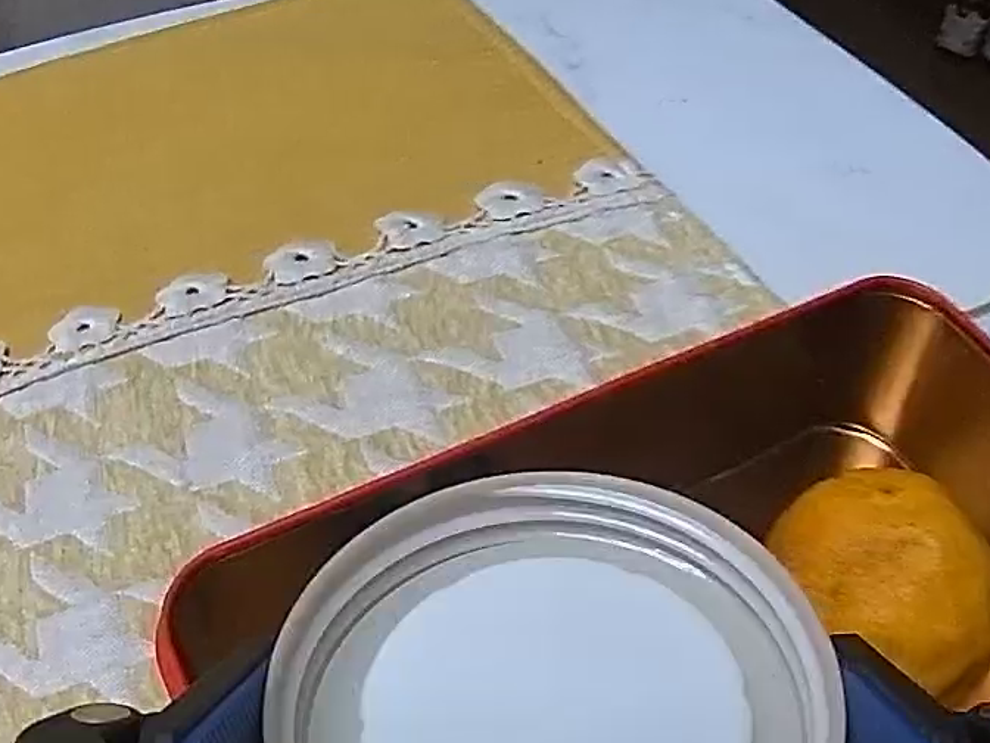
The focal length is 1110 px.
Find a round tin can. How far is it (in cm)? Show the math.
Position in the image: (551, 715)
Edge pixels: (264, 717), (843, 717)
Apparent span = 843 − 264 = 579 px
True span ≈ 7.2 cm
Distance = focal length × true span / apparent span = 1110 × 7.2 / 579 = 13.8 cm
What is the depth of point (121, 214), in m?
0.340
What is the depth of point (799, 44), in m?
0.441
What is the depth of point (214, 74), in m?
0.397
